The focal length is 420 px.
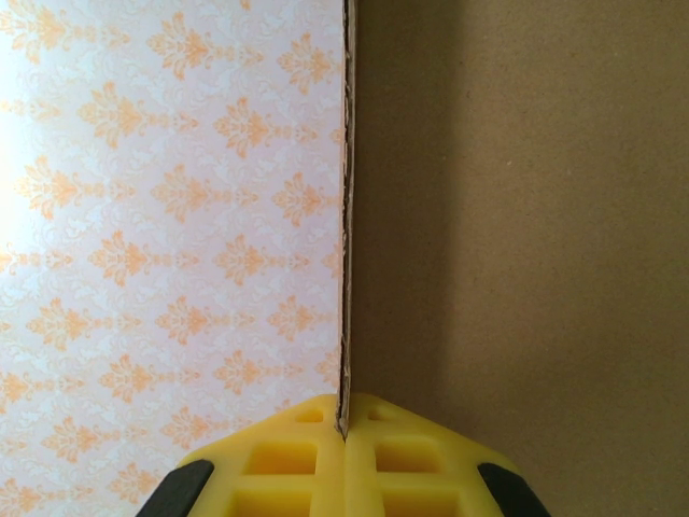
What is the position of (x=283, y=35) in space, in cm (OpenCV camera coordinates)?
(-5.6, -22.8, 42.7)

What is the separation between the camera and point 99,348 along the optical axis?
18.25 inches

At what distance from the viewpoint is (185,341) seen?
48.6 centimetres

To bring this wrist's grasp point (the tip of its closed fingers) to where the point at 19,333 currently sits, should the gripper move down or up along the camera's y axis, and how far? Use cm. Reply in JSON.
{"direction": "down", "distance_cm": 4.3}

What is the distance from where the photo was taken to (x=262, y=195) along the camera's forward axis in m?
0.464

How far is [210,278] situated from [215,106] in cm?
18.4

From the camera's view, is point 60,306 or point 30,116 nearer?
point 30,116

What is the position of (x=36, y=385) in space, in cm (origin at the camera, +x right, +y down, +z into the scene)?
(-33.0, 13.7, 45.7)

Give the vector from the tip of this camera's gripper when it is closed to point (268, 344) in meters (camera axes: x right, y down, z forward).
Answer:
(-0.087, 0.068, 0.419)

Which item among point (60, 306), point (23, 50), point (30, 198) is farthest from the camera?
point (60, 306)

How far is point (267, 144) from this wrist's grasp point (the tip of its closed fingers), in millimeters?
398

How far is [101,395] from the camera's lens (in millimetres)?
478

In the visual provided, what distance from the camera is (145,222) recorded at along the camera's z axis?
1.448ft

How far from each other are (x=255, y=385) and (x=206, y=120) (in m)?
0.313

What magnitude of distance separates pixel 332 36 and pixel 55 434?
536 mm

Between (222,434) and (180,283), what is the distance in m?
0.205

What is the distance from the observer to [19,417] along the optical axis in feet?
1.515

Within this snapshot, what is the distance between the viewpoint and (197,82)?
1.375 ft

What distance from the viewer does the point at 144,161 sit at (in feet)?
1.397

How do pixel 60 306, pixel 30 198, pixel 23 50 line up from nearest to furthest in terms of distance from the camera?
pixel 23 50, pixel 30 198, pixel 60 306

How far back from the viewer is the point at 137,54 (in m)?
0.400

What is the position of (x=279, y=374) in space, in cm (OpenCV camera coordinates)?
(-7.5, 14.3, 52.7)

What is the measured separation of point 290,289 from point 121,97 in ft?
0.862

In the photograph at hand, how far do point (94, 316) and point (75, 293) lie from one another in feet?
0.100

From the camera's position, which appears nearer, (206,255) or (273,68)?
(273,68)
